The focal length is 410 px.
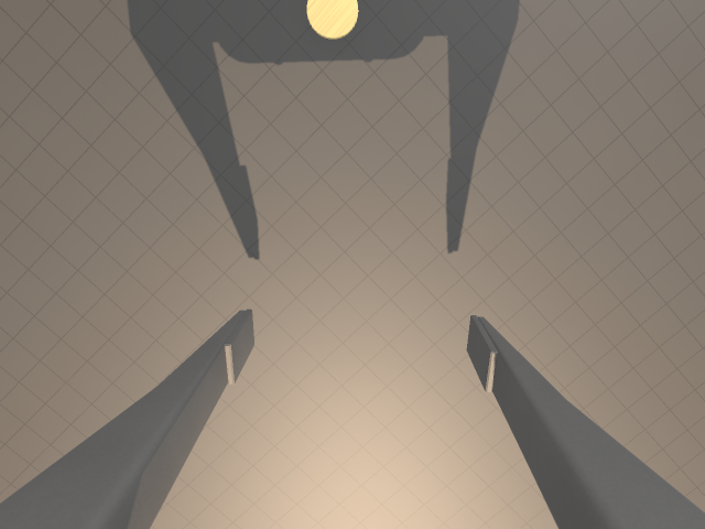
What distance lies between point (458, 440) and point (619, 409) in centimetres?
8.5

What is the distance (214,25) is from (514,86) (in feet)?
0.438

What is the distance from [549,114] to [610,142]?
3.2 cm

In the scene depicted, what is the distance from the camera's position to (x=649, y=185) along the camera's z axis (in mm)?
190

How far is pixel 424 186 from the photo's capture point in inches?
7.41

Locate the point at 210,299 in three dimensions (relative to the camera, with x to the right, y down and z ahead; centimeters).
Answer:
(-6.8, 1.7, 19.6)

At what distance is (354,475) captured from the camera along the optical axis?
21.5 cm

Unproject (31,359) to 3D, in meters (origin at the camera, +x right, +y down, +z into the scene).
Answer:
(-0.157, 0.047, 0.199)

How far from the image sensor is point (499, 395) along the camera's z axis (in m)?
0.133

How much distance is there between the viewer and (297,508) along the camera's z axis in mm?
218

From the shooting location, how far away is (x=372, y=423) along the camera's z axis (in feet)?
0.688

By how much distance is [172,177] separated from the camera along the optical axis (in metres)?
0.185

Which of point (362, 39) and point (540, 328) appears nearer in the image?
point (362, 39)

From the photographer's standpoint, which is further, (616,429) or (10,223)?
(616,429)

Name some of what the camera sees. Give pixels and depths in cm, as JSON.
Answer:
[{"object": "coin", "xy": [332, 17], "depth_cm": 17.2}]

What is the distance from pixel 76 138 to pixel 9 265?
0.069m

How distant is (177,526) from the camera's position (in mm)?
218
